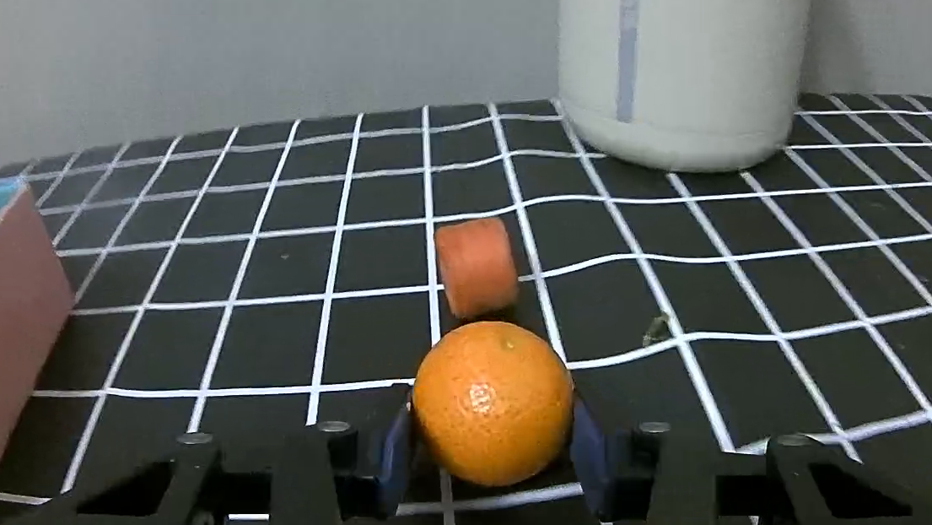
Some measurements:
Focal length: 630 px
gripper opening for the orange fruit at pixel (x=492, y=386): 3cm
